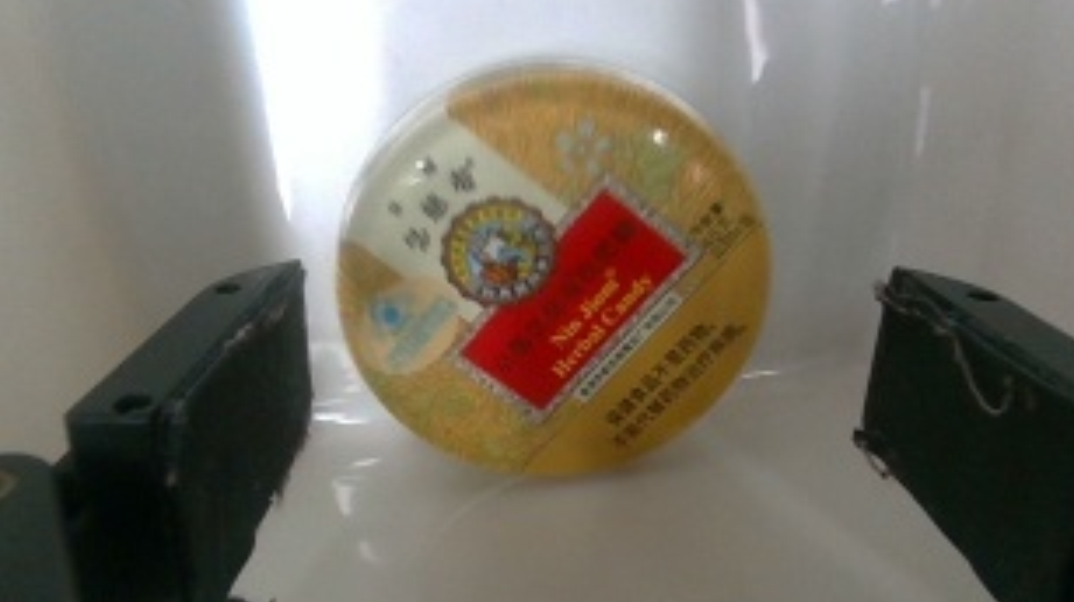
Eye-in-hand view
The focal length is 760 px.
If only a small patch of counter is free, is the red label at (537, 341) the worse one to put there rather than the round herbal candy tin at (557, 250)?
No.

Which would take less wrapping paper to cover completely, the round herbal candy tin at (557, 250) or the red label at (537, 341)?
The red label.

